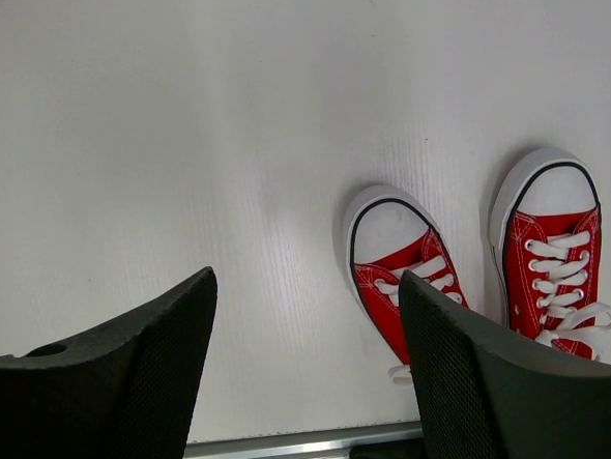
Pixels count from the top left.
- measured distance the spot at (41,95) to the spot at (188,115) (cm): 12.7
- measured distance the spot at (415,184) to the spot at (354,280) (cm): 10.1
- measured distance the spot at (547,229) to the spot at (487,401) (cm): 29.6
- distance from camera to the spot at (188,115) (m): 0.349
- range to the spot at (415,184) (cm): 35.8
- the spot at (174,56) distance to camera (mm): 341
